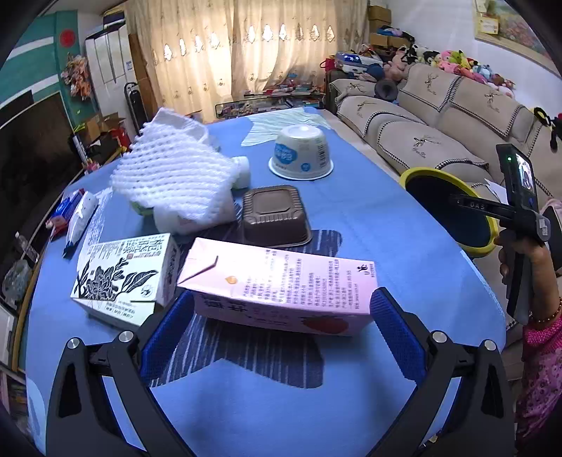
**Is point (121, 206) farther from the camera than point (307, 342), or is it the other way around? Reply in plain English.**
Point (121, 206) is further away.

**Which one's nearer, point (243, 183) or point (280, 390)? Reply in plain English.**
That would be point (280, 390).

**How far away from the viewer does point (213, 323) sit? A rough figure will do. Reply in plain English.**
Around 16 centimetres.

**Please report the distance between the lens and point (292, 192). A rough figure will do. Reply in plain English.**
Somewhere near 22 centimetres.

